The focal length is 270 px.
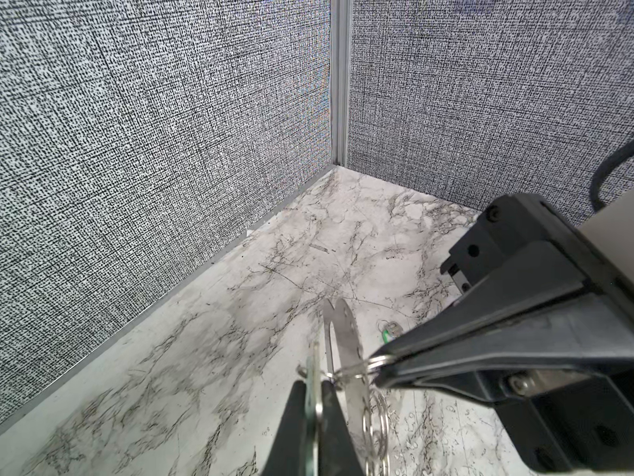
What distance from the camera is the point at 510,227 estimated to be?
4.92 inches

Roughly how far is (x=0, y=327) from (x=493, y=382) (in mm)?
529

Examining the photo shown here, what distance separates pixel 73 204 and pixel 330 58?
606mm

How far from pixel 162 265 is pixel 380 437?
43.1 cm

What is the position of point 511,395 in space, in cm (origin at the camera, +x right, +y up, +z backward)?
(8.3, -6.3, -11.5)

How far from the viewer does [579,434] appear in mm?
109

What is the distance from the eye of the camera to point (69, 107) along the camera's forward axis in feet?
1.030

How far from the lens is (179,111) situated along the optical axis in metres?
0.421

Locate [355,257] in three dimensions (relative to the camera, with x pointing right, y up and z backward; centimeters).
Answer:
(7.4, -3.6, -51.8)

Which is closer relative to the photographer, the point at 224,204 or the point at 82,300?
the point at 82,300

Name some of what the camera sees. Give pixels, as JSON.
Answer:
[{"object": "thin keyring", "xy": [350, 370]}]

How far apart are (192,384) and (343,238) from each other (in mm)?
356

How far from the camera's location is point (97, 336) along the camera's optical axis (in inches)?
16.54

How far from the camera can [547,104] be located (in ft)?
1.663

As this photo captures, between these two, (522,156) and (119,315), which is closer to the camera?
(119,315)

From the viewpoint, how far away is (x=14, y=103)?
27.9 cm

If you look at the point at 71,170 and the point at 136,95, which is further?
the point at 136,95

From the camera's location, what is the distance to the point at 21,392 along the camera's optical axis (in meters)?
0.360
